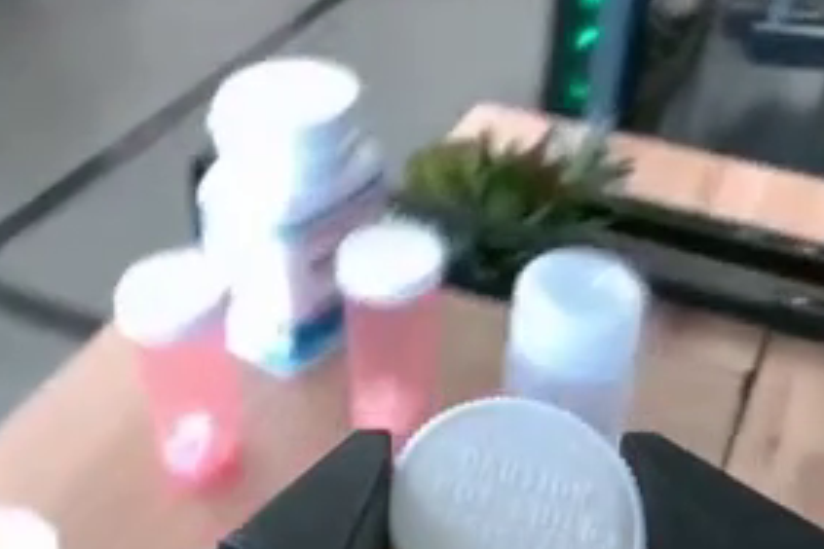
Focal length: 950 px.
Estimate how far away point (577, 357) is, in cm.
23.6
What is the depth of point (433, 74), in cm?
267.8
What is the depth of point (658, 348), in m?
0.54
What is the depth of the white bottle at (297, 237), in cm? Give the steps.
True size ≈ 9.1 cm
Edge pixels: (268, 63), (318, 360)
Apparent size = sqrt((318 - 268)^2 + (360 - 63)^2) = 301 px
Distance = focal length * true size / apparent size = 950 * 9.1 / 301 = 28.7 cm
